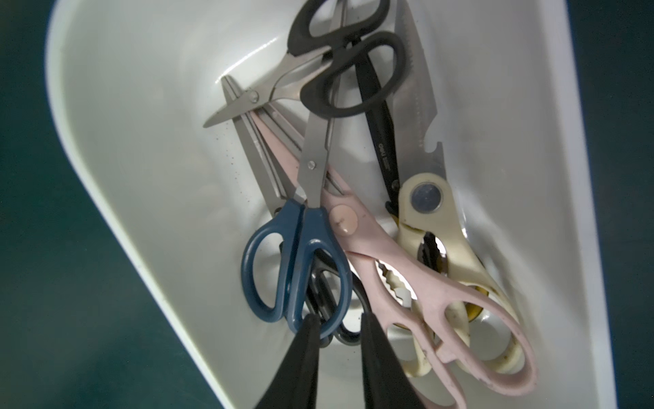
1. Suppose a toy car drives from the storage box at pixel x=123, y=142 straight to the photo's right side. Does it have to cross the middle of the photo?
yes
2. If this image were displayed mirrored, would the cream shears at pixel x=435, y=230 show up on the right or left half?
left
